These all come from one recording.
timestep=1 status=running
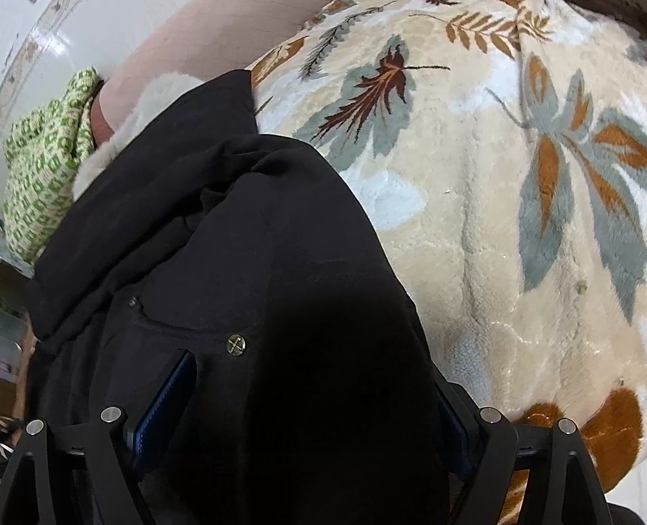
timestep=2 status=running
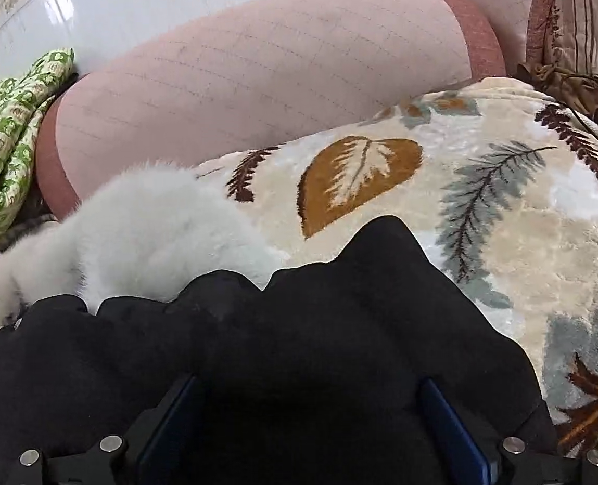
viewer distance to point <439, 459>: 3.0 inches
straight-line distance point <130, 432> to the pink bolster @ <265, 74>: 16.1 inches
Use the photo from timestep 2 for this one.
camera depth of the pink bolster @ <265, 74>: 14.8 inches
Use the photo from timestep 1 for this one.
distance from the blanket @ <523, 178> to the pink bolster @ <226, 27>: 24.0 inches
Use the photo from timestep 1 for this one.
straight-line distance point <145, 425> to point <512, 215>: 6.3 inches
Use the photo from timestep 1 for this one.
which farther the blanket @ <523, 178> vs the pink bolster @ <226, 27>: the pink bolster
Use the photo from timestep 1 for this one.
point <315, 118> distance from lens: 9.8 inches
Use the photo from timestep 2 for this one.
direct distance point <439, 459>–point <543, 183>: 9.7 inches
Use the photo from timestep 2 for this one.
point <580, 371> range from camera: 4.4 inches
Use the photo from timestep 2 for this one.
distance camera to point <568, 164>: 9.3 inches
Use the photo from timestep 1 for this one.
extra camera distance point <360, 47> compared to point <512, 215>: 6.0 inches
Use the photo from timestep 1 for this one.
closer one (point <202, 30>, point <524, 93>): point <524, 93>
